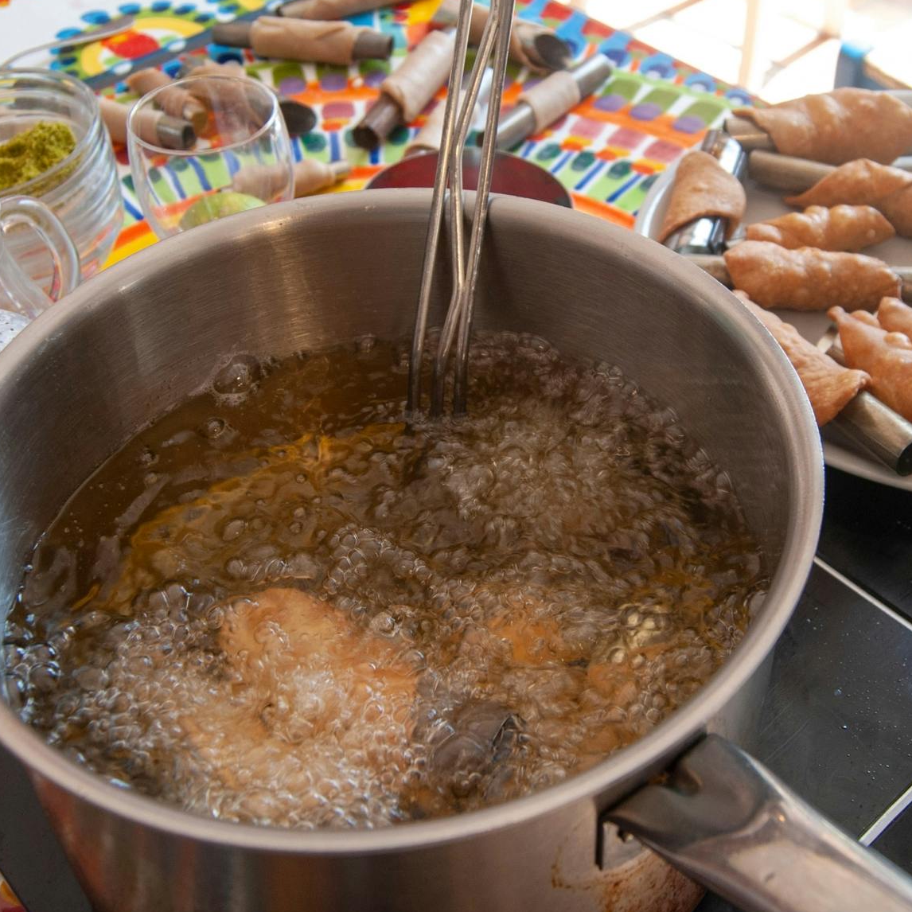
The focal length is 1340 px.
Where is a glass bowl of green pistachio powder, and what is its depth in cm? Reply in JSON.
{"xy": [17, 151], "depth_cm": 68.6}
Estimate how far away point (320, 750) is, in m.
0.42
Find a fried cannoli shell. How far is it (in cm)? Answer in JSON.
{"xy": [841, 126], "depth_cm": 69.5}
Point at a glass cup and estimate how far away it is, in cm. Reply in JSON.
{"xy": [216, 154], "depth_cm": 64.4}
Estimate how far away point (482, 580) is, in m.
0.47
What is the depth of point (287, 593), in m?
0.46
